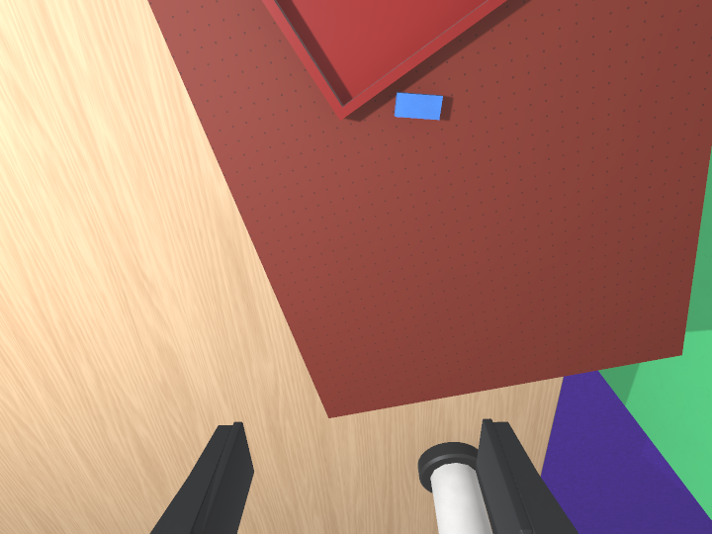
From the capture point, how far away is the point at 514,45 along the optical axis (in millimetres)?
300

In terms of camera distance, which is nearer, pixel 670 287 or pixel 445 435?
pixel 670 287

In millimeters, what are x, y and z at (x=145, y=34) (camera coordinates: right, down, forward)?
(-163, -181, 302)

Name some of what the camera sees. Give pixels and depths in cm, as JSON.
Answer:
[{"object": "block", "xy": [417, 106], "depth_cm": 31.1}]

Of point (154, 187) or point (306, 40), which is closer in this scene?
point (306, 40)

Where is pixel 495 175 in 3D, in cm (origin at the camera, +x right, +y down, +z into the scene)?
(12.5, -8.2, 34.7)

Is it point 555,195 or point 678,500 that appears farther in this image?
point 678,500

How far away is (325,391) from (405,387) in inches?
3.82

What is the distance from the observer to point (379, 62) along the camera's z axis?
1.000 ft

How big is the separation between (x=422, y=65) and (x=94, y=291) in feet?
1.291

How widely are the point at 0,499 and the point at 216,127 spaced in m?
0.685

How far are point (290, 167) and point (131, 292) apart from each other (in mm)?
224

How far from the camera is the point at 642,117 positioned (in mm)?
322

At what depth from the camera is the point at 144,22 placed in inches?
11.74

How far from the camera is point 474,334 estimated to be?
42.9 cm

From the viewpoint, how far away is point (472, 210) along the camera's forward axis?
362mm

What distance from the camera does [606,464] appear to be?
70.02 inches

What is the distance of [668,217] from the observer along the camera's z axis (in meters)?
0.361
